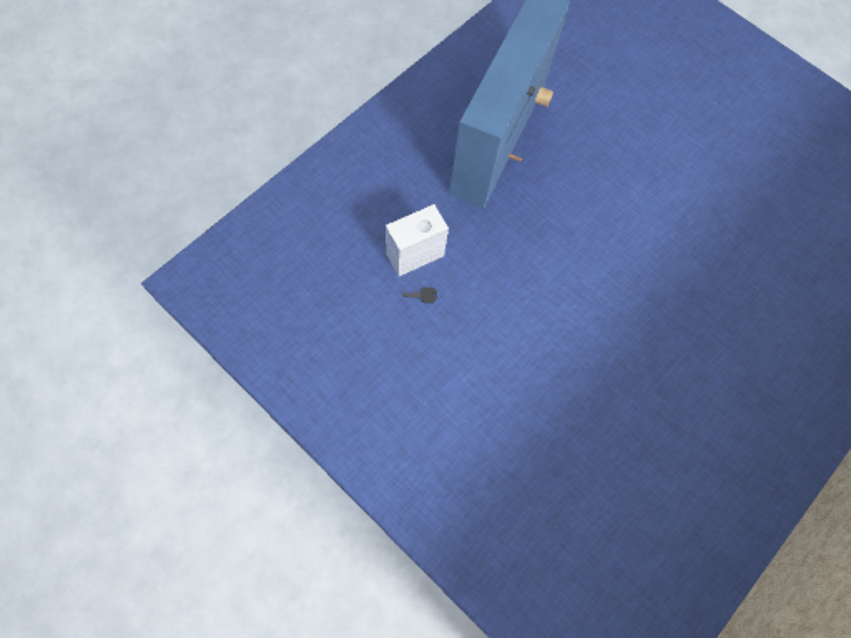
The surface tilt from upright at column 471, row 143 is 0 degrees.
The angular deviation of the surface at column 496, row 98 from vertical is 90 degrees.
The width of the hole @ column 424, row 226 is 0.017 m.
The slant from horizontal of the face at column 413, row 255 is 90 degrees.
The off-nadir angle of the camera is 21 degrees.
